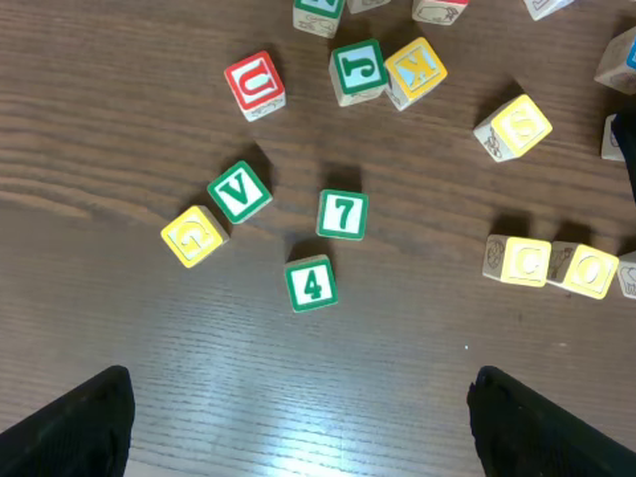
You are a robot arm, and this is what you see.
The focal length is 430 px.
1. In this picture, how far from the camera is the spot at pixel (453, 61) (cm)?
Somewhere near 30.6 centimeters.
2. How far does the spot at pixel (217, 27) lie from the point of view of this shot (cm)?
Roughly 29.6 centimeters.
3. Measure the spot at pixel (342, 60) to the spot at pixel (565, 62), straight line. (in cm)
I'd say 16.4 centimeters.
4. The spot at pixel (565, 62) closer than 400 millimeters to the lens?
yes
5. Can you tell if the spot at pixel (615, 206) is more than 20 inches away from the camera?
no
